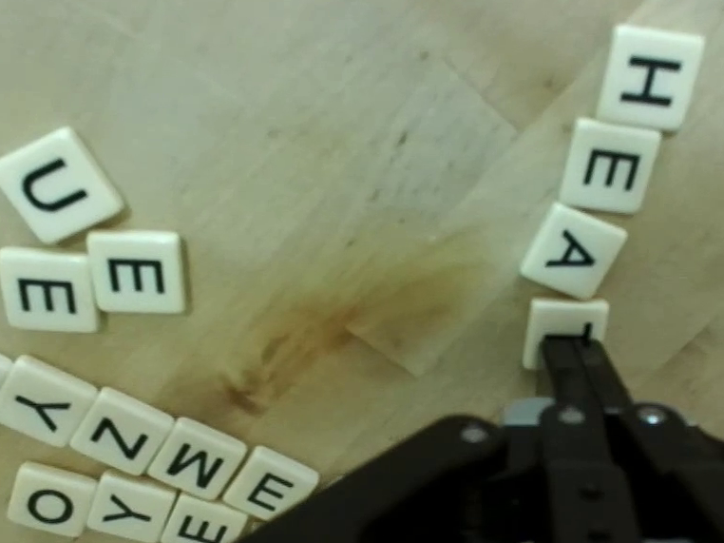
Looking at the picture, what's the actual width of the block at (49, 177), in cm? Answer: 1.9
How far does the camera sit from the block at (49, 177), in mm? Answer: 140
